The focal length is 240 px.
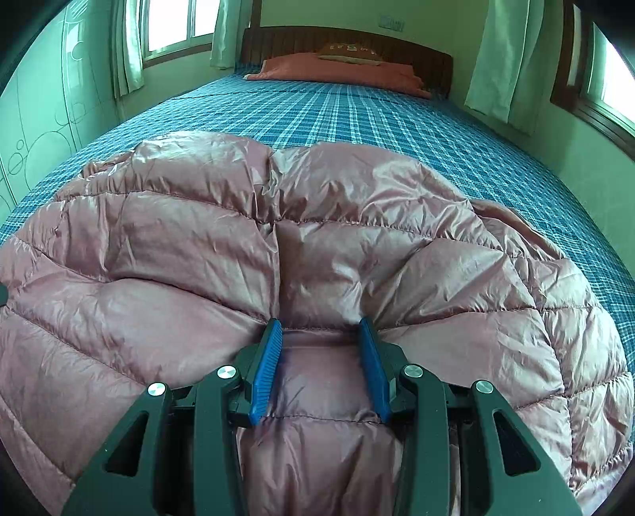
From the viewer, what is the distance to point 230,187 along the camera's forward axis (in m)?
0.130

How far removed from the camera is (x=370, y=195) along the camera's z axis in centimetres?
13.5

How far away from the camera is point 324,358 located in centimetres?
11.3

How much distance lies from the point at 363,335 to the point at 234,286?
0.224 ft

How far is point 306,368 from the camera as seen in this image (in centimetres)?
10.8

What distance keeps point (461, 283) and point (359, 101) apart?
26.62 inches

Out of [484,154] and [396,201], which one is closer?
[396,201]

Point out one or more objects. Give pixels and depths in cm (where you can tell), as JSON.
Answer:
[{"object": "blue plaid sheet", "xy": [356, 120], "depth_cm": 41.5}, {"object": "dark wooden headboard", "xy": [417, 52]}, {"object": "reddish pillow", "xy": [337, 69], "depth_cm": 98.8}, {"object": "pale wardrobe", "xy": [35, 131]}]

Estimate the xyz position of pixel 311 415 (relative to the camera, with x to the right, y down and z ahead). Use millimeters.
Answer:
(-4, 60, 89)

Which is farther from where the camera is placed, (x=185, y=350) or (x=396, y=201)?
(x=396, y=201)

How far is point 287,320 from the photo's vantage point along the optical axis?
123 millimetres

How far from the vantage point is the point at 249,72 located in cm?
121.0

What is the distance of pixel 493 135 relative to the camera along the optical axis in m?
0.687

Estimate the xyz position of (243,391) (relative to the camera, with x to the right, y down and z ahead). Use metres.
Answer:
(-0.026, 0.040, 0.072)

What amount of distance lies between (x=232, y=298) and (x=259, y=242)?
3.2 centimetres

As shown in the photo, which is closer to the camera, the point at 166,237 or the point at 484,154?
the point at 166,237

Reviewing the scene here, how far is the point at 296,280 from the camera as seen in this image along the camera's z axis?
126 millimetres

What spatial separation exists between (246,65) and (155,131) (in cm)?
145.9
